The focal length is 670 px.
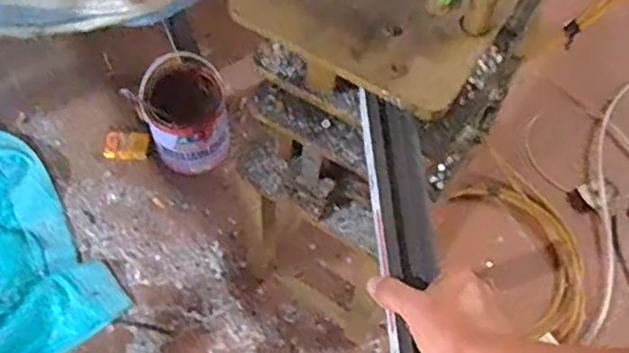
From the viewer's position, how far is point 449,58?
0.676m

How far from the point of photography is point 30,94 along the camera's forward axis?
161.8cm

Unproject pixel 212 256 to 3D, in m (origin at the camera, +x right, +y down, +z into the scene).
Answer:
(-0.213, 0.166, 1.395)

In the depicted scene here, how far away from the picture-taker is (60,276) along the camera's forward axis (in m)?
1.347

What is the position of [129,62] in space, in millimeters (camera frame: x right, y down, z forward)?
(-441, -271, 1594)

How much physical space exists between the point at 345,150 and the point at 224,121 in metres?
0.627

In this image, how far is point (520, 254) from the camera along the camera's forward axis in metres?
1.416

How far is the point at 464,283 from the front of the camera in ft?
1.900

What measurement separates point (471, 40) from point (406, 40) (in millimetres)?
72

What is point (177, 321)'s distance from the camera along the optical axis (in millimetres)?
1323

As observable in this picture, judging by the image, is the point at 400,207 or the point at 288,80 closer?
the point at 400,207

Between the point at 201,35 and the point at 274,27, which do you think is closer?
the point at 274,27

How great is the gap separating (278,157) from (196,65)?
0.487m

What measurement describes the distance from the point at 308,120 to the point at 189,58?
1.972ft

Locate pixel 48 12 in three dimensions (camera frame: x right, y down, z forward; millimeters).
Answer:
(-530, -327, 1332)

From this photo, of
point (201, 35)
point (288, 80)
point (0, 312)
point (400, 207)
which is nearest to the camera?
point (400, 207)

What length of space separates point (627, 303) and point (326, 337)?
2.034 ft

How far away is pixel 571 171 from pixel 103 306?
40.99 inches

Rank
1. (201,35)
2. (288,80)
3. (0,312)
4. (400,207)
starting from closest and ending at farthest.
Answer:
(400,207), (288,80), (0,312), (201,35)

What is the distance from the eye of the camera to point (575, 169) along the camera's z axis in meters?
1.495

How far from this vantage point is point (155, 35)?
156.4 centimetres

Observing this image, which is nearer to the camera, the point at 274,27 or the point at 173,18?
the point at 274,27

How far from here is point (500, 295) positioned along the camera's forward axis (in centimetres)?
137.8
